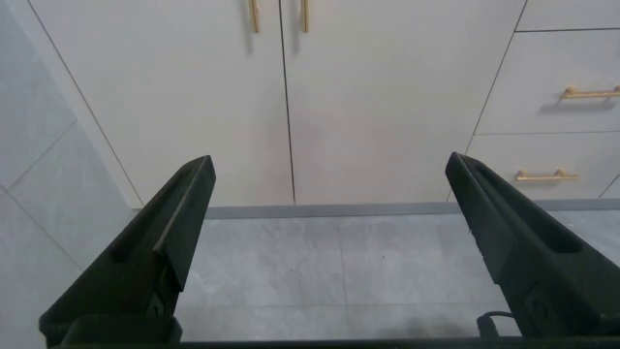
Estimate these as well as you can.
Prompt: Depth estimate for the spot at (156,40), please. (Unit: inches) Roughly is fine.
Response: 21 in.

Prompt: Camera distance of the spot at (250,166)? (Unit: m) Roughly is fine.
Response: 0.76 m.

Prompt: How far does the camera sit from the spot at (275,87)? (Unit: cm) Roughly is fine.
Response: 61 cm.

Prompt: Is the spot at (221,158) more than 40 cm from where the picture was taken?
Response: Yes.

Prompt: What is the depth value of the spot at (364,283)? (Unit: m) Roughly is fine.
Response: 0.81 m.

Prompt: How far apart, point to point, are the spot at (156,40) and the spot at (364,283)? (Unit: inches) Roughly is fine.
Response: 28 in.

